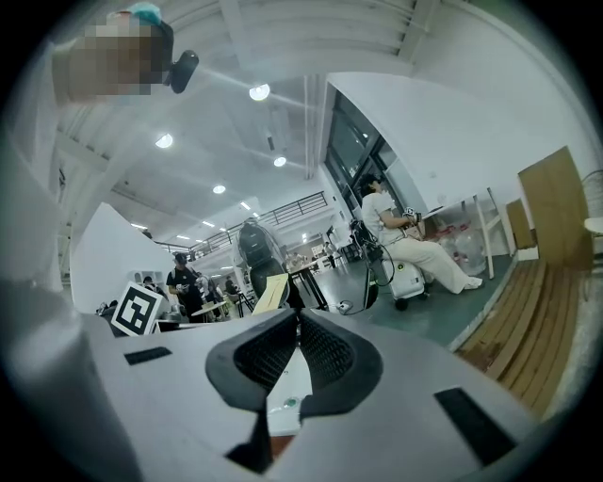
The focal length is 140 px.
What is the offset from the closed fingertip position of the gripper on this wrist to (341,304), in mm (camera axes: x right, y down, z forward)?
(612, 918, 1827)

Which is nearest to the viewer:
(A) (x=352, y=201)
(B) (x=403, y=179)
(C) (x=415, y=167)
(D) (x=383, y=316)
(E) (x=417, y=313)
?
(E) (x=417, y=313)

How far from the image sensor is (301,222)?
21.612 ft

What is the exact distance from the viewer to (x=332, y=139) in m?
4.685

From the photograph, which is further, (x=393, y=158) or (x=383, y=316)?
(x=393, y=158)

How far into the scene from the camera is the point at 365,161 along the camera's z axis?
3321 millimetres

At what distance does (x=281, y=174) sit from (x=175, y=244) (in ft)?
22.547

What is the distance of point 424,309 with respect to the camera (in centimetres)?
97.1

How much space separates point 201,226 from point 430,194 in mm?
9236

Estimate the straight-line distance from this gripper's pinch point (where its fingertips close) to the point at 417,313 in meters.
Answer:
1.522

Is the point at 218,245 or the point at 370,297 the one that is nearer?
the point at 370,297

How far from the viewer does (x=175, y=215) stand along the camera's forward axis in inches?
232.51

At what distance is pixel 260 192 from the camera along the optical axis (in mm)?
7064

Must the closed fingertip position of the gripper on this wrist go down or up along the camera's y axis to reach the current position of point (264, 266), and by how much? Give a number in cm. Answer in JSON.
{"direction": "down", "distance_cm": 24.2}

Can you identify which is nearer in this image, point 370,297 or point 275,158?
point 370,297

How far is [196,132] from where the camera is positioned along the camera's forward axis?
125.91 inches

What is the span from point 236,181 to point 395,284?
261.18 inches

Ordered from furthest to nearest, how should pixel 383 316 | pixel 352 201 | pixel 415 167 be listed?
1. pixel 352 201
2. pixel 415 167
3. pixel 383 316

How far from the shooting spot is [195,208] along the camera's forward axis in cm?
621.6

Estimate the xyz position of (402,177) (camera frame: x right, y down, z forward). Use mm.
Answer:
(2155, -1288, 2477)

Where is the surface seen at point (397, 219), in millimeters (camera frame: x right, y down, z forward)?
(893, -173, 1159)

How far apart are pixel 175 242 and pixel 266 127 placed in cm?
738.3

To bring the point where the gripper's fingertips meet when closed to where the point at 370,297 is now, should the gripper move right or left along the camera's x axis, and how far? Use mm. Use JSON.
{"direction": "right", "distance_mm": 736}

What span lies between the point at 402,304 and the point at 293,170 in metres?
6.649

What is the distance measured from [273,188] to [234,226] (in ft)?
9.338

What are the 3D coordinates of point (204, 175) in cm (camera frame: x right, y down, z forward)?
(-384.0, -254.2, 482.7)

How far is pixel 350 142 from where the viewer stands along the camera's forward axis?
3723 millimetres
